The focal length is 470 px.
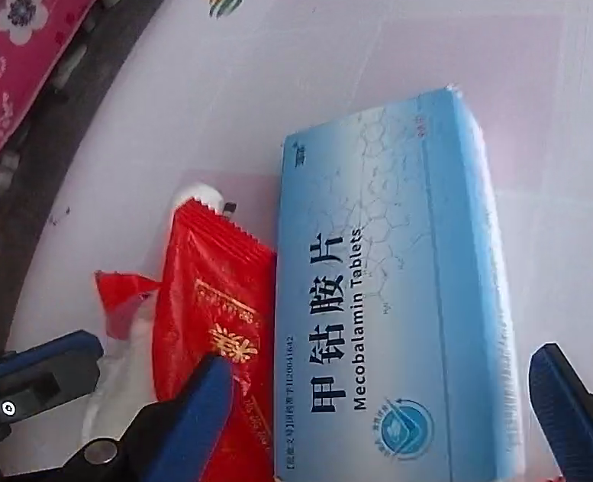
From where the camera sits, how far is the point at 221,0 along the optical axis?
1.097 feet

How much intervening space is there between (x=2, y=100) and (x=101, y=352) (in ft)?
6.238

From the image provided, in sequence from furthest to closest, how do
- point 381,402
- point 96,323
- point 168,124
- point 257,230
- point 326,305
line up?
point 168,124 → point 96,323 → point 257,230 → point 326,305 → point 381,402

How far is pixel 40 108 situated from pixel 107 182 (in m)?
2.008

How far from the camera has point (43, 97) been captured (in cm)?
188.9

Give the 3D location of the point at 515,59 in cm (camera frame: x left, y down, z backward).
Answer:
(-9.3, -8.1, -17.9)

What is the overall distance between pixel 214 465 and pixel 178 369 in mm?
32

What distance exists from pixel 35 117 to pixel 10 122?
283mm

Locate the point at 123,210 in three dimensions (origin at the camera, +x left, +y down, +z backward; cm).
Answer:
(11.1, -1.9, -28.4)

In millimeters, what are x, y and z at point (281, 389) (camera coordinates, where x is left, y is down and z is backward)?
(5, 46, -142)

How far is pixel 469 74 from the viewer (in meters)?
0.189

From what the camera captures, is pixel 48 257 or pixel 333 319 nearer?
pixel 333 319

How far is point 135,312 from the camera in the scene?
0.161 metres

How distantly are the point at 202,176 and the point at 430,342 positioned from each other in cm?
17.1

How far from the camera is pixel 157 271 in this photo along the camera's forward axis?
0.246m

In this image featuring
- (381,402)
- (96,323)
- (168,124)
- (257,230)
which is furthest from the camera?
(168,124)

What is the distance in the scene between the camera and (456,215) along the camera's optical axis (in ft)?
0.437

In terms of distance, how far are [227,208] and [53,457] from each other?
0.191m

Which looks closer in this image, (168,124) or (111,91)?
(168,124)

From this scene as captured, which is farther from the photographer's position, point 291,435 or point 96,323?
point 96,323

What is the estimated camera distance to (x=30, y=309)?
310 millimetres

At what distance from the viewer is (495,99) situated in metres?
0.177

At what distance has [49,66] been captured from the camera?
1705mm
